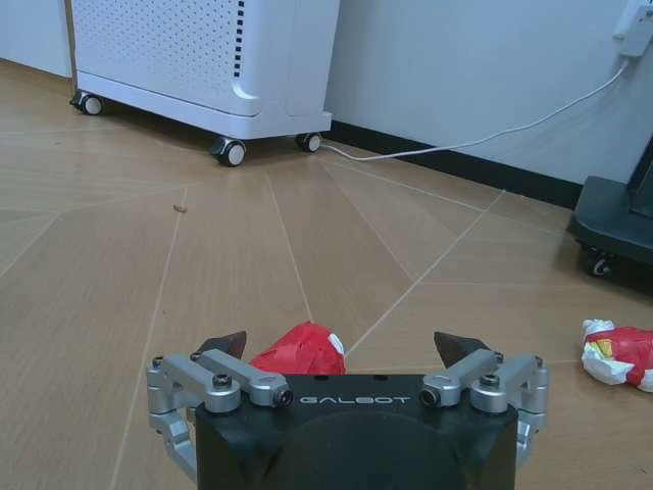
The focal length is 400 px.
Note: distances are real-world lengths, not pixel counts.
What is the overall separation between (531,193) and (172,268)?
2.820 feet

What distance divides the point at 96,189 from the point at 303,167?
419mm

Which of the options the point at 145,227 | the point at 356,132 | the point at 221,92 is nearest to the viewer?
the point at 145,227

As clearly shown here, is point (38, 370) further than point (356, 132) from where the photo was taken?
No

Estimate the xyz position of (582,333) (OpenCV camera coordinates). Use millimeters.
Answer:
(287, 94, 434)

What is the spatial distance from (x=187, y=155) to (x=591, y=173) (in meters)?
0.876

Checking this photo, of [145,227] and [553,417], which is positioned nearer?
[553,417]

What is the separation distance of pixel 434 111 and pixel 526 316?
72.2cm

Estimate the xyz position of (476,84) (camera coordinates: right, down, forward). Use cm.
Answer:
(37.5, -39.4, 95.3)

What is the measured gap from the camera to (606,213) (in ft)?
1.886

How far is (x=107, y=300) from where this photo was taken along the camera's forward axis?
1.160 ft

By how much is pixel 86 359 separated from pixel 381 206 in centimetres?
53.6

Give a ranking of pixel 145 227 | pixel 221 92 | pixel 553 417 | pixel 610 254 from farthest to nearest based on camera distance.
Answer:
pixel 221 92, pixel 610 254, pixel 145 227, pixel 553 417

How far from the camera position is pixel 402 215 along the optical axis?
69.1cm

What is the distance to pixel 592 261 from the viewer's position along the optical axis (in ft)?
1.885

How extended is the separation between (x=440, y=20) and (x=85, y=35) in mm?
835

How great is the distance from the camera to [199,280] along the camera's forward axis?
0.409 meters

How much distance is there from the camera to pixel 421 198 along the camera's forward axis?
2.653 ft

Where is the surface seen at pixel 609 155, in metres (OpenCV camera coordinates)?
(0.622, -0.199, 0.852)

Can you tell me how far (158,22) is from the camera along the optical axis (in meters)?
0.775

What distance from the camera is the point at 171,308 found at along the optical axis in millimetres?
359

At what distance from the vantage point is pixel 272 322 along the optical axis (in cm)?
36.6
